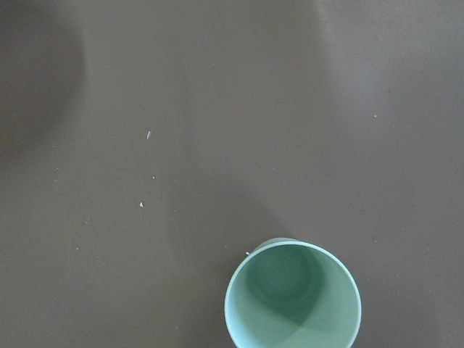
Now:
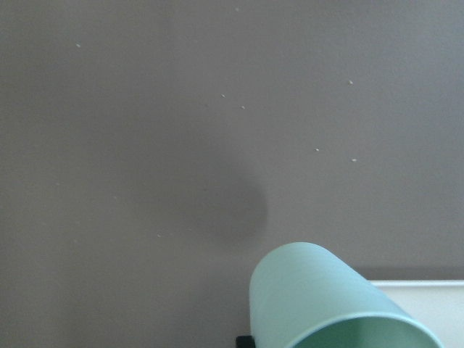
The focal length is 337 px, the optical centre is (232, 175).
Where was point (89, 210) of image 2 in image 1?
[375, 254]
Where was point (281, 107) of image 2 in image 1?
out of view
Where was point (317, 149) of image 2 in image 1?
out of view
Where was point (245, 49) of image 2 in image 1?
out of view
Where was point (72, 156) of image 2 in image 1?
[354, 206]
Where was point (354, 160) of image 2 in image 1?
out of view
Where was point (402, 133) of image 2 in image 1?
out of view
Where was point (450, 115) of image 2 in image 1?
out of view
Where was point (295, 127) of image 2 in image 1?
out of view
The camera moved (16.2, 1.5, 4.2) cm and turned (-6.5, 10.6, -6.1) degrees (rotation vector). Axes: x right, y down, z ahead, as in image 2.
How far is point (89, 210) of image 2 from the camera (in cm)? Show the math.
Match in image 1: (375, 254)
Lens distortion: small
Corrected for the turn = (375, 254) rotated by (6.5, -10.6, 6.1) degrees = (298, 222)
Shift in x = 298 - 89 = 209 px
Pixels from centre = 298 - 232 = 66 px
Depth = (focal length · move right - pixels from centre · move ahead) / shift = (337 · 16.2 - 66 · 4.2) / 209 = (5459.4 - 277.2) / 209 = 5182.2 / 209 = 24.8 cm
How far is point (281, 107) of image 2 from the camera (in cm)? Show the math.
Match in image 1: out of view, so can't triangulate
Estimated depth ≈ 26.3 cm
